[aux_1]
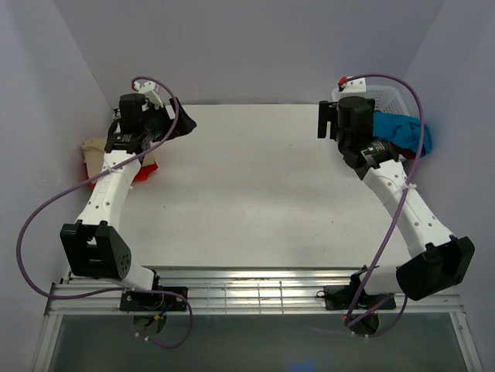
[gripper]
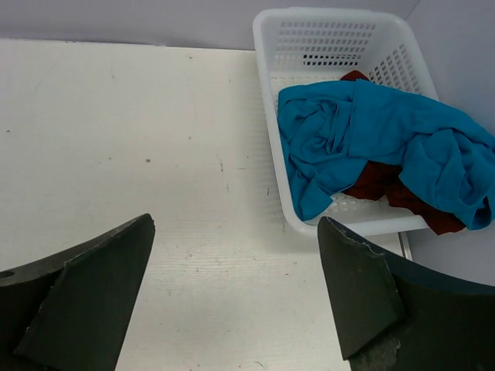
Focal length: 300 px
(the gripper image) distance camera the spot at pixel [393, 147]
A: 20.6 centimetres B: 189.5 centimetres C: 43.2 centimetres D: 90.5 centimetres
C

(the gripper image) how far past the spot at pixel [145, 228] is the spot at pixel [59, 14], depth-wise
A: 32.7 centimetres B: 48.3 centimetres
A

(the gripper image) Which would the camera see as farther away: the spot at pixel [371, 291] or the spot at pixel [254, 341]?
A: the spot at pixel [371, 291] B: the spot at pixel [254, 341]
B

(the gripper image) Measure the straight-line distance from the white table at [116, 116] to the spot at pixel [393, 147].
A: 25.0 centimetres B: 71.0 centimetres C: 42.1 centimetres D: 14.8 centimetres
C

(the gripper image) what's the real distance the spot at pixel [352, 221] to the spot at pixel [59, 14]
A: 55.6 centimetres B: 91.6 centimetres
A

